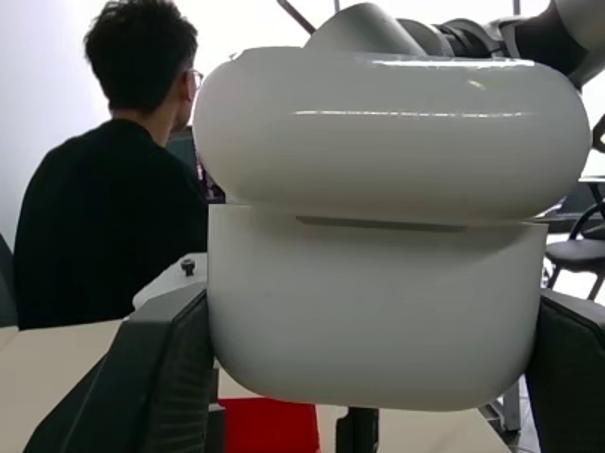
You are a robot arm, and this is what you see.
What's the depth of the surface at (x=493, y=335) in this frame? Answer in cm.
8.2 centimeters
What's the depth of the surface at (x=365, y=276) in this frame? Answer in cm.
8.4 centimeters
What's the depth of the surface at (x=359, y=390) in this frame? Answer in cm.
8.6 centimeters
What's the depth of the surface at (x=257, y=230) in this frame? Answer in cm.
8.6 centimeters
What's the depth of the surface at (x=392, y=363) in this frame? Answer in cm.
8.4 centimeters
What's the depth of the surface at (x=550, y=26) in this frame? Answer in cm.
33.5 centimeters
